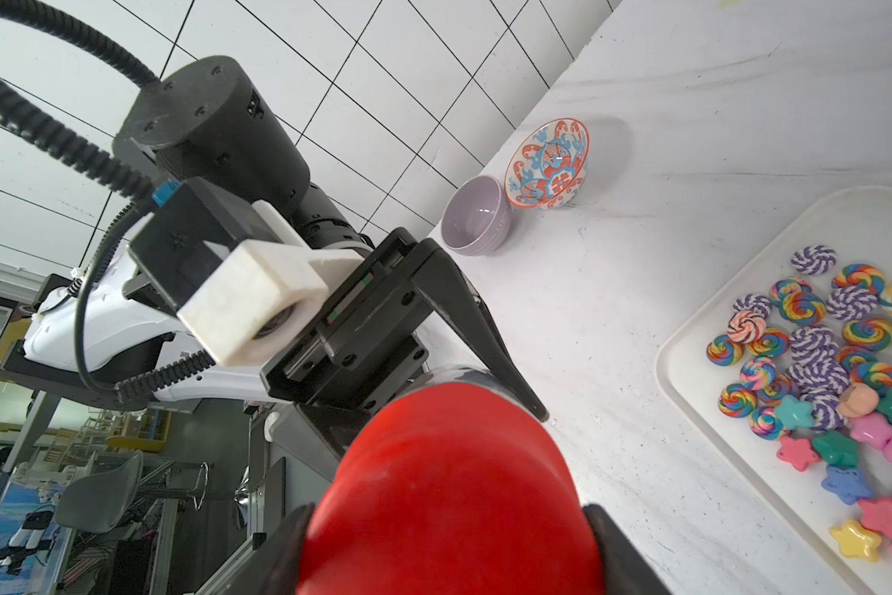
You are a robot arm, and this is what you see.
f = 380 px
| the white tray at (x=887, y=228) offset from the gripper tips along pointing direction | 227 millimetres |
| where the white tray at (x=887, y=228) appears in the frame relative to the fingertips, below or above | above |
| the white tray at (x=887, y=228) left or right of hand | right |
